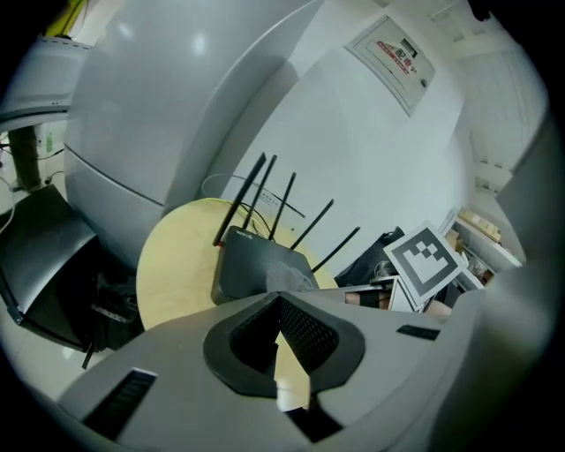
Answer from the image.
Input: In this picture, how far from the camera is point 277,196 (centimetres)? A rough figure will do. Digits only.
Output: 62
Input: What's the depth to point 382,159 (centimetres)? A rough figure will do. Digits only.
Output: 54
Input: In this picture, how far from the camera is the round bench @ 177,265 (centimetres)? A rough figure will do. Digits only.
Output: 19
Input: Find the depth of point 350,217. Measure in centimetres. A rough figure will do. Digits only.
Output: 68
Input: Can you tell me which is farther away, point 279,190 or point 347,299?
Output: point 279,190
